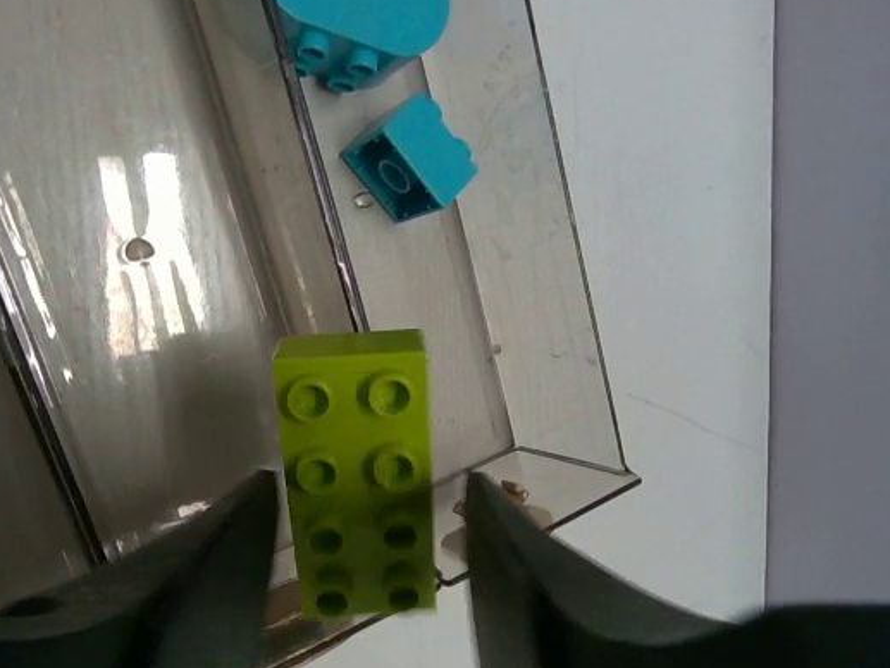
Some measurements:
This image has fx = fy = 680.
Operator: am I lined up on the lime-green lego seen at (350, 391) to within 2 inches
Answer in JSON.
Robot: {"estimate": true}
